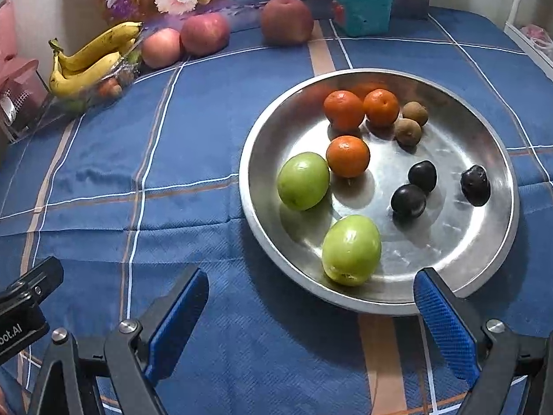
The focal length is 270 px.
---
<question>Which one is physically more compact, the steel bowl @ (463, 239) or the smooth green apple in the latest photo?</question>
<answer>The smooth green apple</answer>
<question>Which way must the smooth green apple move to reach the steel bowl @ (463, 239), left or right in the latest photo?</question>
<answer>Right</answer>
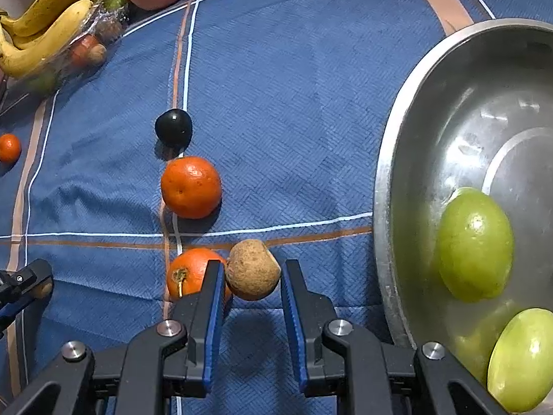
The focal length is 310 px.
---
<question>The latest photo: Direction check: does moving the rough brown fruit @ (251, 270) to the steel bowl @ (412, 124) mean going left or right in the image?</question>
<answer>Right</answer>
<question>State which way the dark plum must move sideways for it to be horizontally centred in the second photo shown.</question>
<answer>Right</answer>
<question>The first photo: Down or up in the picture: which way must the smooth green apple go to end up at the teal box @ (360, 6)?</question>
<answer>Up</answer>
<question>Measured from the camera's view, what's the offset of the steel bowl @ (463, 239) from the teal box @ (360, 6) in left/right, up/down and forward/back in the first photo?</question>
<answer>Right: 5.4 cm, down: 30.1 cm, back: 11.2 cm</answer>
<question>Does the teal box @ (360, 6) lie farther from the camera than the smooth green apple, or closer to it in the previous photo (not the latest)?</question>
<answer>Farther</answer>
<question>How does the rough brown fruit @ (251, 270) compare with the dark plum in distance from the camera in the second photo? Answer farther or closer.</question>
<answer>Closer</answer>
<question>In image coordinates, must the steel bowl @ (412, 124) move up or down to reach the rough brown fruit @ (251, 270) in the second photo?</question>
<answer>Down</answer>
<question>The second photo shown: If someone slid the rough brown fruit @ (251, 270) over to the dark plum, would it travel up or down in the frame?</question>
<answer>Up</answer>
